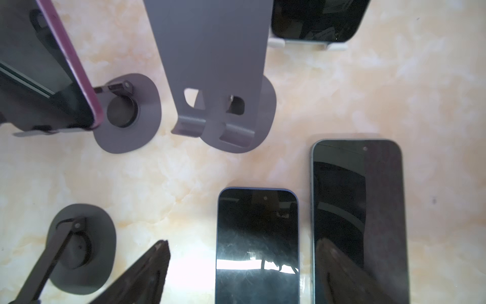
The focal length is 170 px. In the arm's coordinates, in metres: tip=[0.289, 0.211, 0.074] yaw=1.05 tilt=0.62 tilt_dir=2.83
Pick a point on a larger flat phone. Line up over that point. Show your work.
Larger flat phone: pixel (357, 210)
Going straight down, the gripper lands at: (249, 223)
Offset right in the image ~ 0.089 m
Offset up in the image ~ 0.012 m
Image right, in the arm's axes = (cos(yaw), sin(yaw)) = (cos(1.05), sin(1.05)) = (0.498, 0.867)
Image up, in the arm's axes = (-sin(yaw), cos(yaw)) = (-0.867, 0.498)
Move = offset right * image right + offset up * image up = 0.089 * (0.498, 0.867) + 0.012 * (-0.867, 0.498) = (0.034, 0.083) m
Goal = tip + move = (0.289, 0.211) + (0.034, 0.083) = (0.323, 0.294) m
Length of the move = sqrt(0.034**2 + 0.083**2) = 0.090 m
Lined up before the move (within 0.02 m)? 0.090 >= 0.02, so no
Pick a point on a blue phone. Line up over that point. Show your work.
Blue phone: pixel (257, 245)
Going straight down, the gripper lands at: (249, 223)
Offset right in the image ~ 0.007 m
Offset up in the image ~ -0.017 m
Image right, in the arm's axes = (cos(yaw), sin(yaw)) = (cos(1.05), sin(1.05)) = (0.498, 0.867)
Image up, in the arm's axes = (-sin(yaw), cos(yaw)) = (-0.867, 0.498)
Move = offset right * image right + offset up * image up = 0.007 * (0.498, 0.867) + (-0.017) * (-0.867, 0.498) = (0.018, -0.002) m
Goal = tip + move = (0.289, 0.211) + (0.018, -0.002) = (0.307, 0.209) m
Length of the move = sqrt(0.018**2 + (-0.002)**2) = 0.018 m
Lined up before the move (within 0.02 m)? 0.018 < 0.02, so yes
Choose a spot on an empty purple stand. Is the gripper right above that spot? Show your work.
Empty purple stand: pixel (215, 66)
Going straight down, the gripper lands at: (249, 223)
Offset right in the image ~ -0.010 m
Offset up in the image ~ 0.092 m
Image right, in the arm's axes = (cos(yaw), sin(yaw)) = (cos(1.05), sin(1.05)) = (0.498, 0.867)
Image up, in the arm's axes = (-sin(yaw), cos(yaw)) = (-0.867, 0.498)
Move = offset right * image right + offset up * image up = -0.010 * (0.498, 0.867) + 0.092 * (-0.867, 0.498) = (-0.085, 0.037) m
Goal = tip + move = (0.289, 0.211) + (-0.085, 0.037) = (0.204, 0.248) m
Length of the move = sqrt((-0.085)**2 + 0.037**2) = 0.093 m
Lined up (within 0.02 m)? 0.093 >= 0.02, so no
